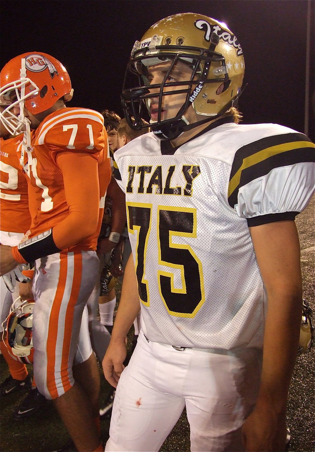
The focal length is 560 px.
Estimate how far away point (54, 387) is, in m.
1.841
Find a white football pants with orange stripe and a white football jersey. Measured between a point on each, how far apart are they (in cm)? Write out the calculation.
White football pants with orange stripe: pixel (61, 317), depth ~ 185.4 cm
White football jersey: pixel (209, 228), depth ~ 133.2 cm
Offset across the image ~ 53.2 cm
Depth offset = 185.4 - 133.2 = 52.2 cm
Total distance = sqrt(offset across the image**2 + depth offset**2) = sqrt(53.2**2 + 52.2**2) = 74.5 cm
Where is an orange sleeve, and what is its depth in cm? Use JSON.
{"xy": [77, 199], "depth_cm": 175.9}
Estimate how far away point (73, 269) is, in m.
1.873
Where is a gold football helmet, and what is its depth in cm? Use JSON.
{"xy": [204, 66], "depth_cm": 141.6}
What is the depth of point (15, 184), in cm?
215.9
